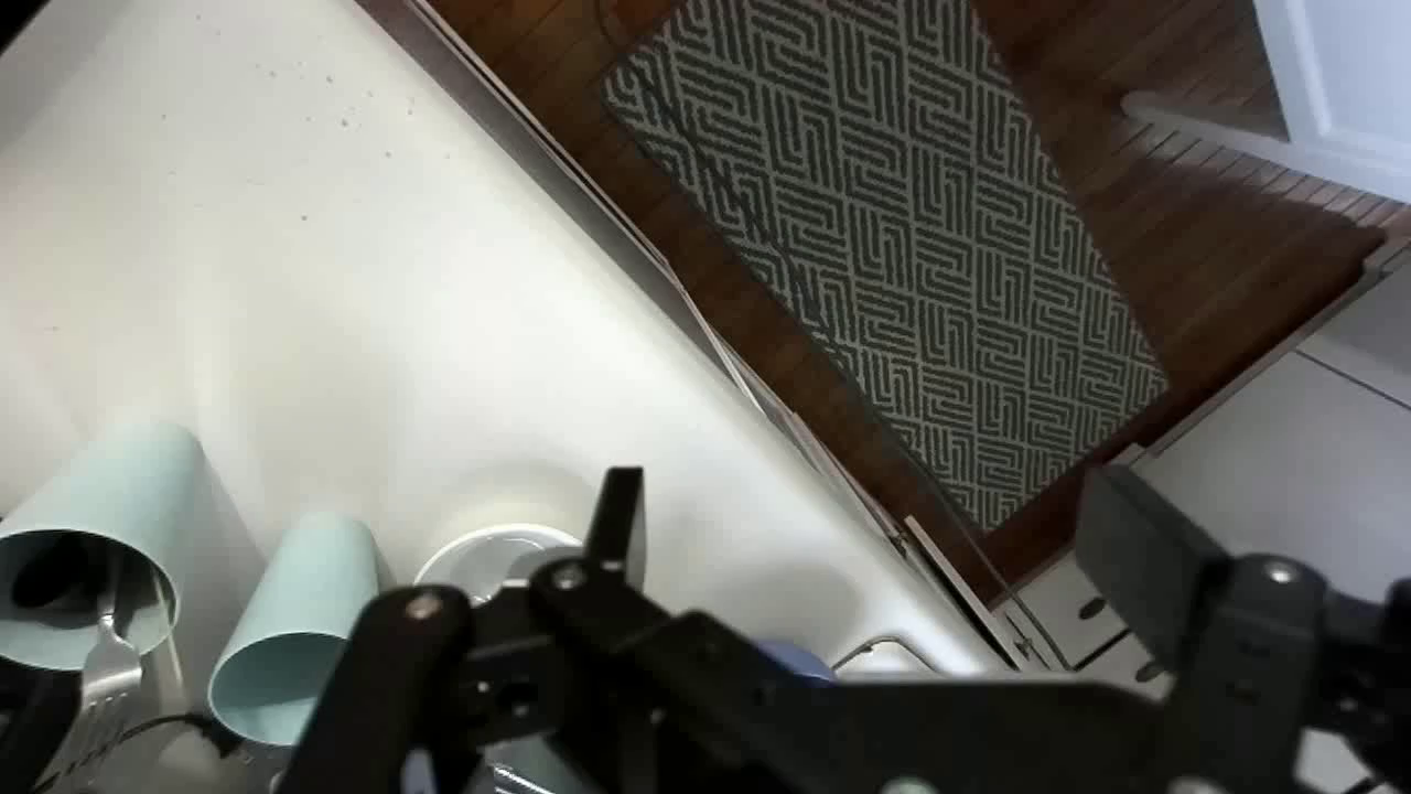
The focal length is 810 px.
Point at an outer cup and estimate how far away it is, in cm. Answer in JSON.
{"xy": [315, 591], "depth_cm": 46.2}
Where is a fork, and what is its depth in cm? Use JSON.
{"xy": [115, 660], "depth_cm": 41.0}
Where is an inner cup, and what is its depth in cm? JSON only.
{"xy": [271, 676], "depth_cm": 47.9}
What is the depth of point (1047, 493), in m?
2.071
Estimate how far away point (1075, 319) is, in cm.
182.5
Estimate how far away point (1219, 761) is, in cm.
7.4
